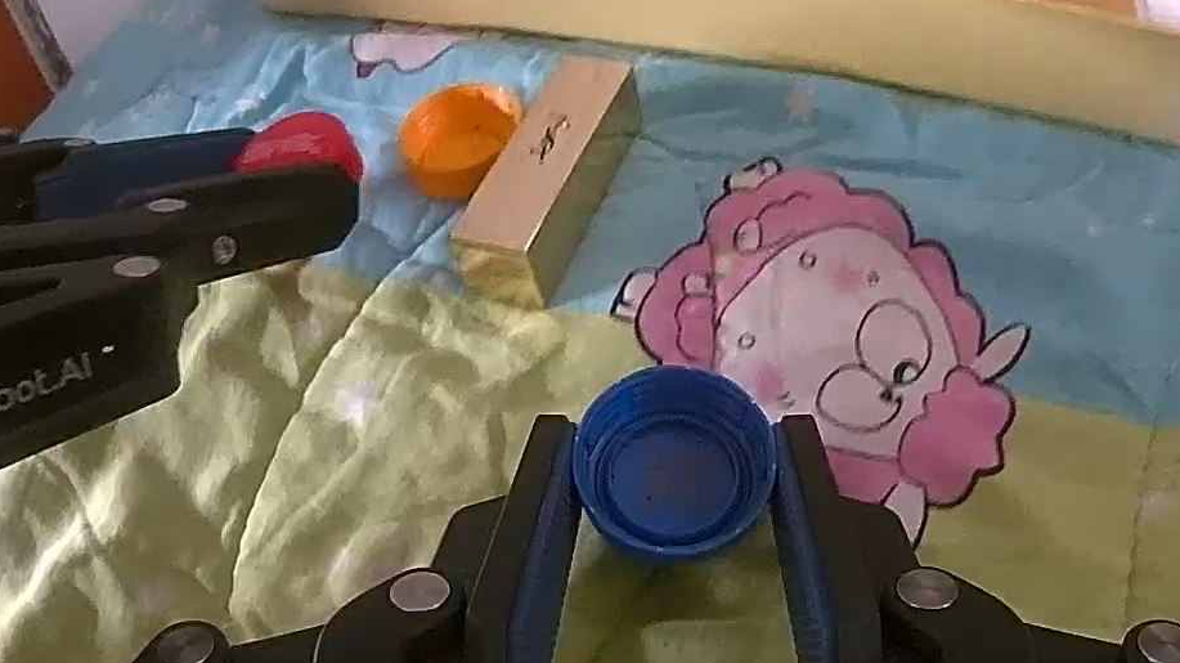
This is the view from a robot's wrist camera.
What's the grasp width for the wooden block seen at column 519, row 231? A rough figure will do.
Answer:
Around 2 cm.
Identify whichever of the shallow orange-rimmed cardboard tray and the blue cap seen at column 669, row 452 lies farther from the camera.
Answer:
The shallow orange-rimmed cardboard tray.
